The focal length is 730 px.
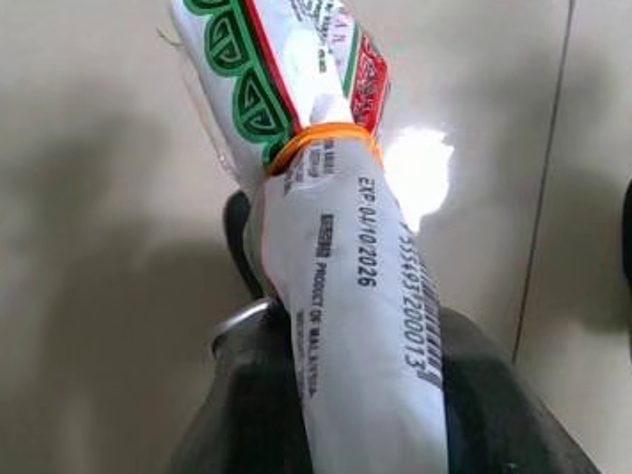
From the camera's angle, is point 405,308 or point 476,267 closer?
point 405,308

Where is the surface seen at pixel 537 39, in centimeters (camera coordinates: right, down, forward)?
(18.7, -16.7, 61.9)

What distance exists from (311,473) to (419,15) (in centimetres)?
59.4

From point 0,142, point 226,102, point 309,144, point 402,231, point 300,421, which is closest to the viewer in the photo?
point 300,421

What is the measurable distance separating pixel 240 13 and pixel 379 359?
0.289 ft

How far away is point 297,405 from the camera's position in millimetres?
66

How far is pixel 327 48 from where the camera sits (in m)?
0.129

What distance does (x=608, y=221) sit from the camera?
63.4 centimetres

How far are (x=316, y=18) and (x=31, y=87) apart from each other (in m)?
0.534

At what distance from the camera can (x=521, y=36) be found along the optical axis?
61.8 centimetres

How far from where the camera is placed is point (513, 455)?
6.0cm

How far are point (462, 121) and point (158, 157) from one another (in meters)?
0.262

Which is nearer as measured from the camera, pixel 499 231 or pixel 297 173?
pixel 297 173

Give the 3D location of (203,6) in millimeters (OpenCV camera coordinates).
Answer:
(-22, -45, 140)

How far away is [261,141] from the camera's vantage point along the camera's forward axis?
0.403 ft

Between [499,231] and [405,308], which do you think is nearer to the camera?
[405,308]

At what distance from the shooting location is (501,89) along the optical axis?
2.038ft

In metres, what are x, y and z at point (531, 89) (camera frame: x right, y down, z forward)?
(0.184, -0.125, 0.622)

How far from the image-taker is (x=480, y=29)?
616mm

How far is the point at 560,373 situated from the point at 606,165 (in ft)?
0.614

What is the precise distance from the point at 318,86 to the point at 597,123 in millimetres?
564

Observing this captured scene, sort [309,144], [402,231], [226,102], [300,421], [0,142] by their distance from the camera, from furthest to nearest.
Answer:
[0,142] → [226,102] → [309,144] → [402,231] → [300,421]

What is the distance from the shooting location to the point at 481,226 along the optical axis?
63.0 cm
